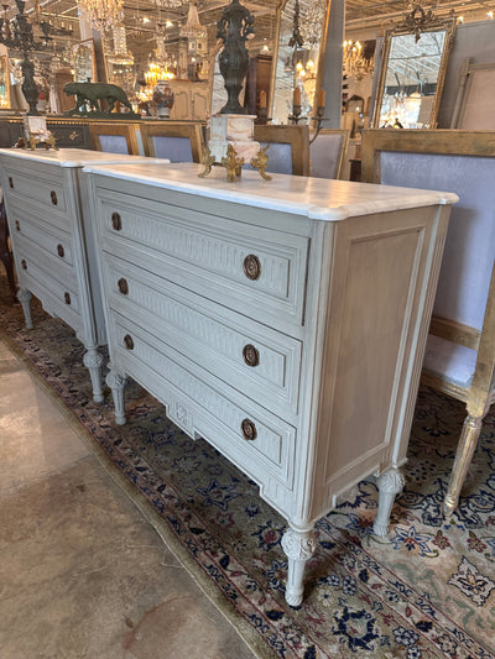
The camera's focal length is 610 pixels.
- nearer item, the dark statue seen at (97,95) vs the surface at (9,531): the surface at (9,531)
- the gray painted chest of drawers seen at (272,324) depth (from camera): 5.4 feet
- distance camera to the drawer seen at (209,256): 5.8 feet
- the marble top seen at (277,191) camera range: 5.5 feet
- viewer distance to the surface at (204,416): 6.4 feet
- farther one between the surface at (78,131) and the surface at (366,348): the surface at (78,131)
- distance from the gray painted chest of drawers seen at (272,324) to the drawer seen at (209,256): 0.9 feet
